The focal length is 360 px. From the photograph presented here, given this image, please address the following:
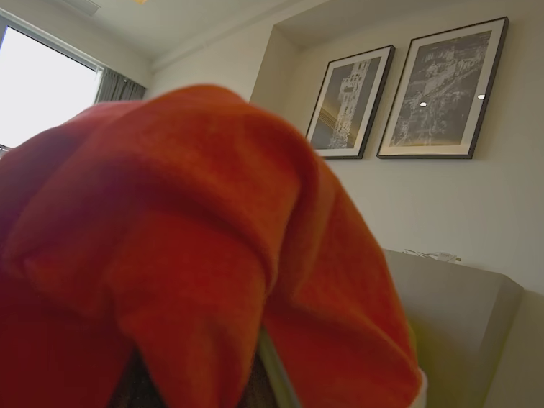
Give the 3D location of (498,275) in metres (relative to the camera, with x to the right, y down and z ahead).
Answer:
(0.615, 0.199, 1.105)

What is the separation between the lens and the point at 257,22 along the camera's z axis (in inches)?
101.86

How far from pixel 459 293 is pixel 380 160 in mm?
972

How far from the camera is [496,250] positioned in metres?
1.510

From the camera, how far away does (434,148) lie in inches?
72.03

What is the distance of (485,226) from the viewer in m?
1.567

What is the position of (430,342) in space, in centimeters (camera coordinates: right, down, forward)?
(45.7, 40.9, 113.5)

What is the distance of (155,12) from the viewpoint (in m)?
2.891

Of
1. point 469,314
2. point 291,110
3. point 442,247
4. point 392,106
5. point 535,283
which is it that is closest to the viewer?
point 469,314

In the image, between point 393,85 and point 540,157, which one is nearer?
point 540,157

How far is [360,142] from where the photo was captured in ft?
6.843

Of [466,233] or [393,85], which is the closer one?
[466,233]

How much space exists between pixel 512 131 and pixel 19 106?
3654 mm

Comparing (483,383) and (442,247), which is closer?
(483,383)

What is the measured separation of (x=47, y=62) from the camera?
10.374ft

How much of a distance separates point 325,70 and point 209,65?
0.987 meters

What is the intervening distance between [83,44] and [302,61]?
2.185m

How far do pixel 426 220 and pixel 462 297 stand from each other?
0.638 meters

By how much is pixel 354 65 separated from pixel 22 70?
294.0 cm

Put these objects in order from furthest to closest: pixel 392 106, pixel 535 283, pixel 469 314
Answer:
pixel 392 106
pixel 535 283
pixel 469 314

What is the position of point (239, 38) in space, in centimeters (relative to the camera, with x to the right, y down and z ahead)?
(-24.7, -123.2, 270.0)

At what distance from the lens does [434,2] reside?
199.6cm

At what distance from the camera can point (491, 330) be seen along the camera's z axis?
1102 mm
